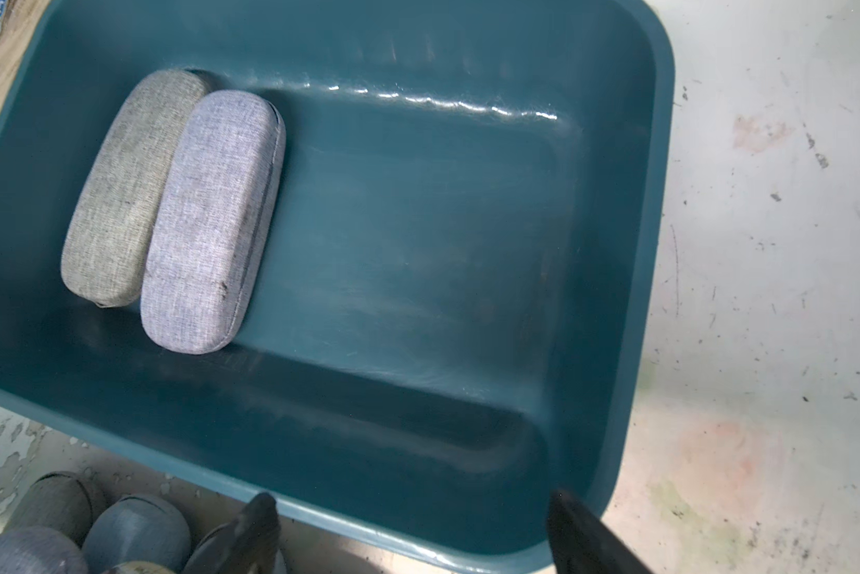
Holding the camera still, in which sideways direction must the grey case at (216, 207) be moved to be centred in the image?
Right.
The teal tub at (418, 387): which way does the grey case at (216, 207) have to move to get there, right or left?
Right.
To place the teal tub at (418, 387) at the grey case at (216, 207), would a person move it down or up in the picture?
Up.
